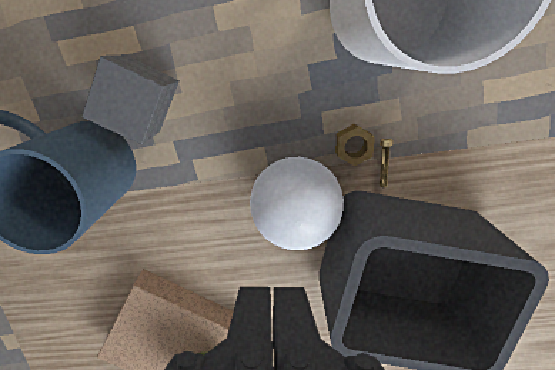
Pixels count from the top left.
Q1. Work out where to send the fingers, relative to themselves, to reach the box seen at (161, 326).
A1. 8.9 centimeters to the left, 14.7 centimeters down and 16.0 centimeters forward

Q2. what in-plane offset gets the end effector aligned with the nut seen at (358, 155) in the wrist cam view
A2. 6.9 centimeters to the right and 0.3 centimeters up

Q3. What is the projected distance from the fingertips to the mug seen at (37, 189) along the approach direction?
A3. about 15.6 centimeters

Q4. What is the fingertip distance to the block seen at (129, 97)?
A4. about 17.6 centimeters

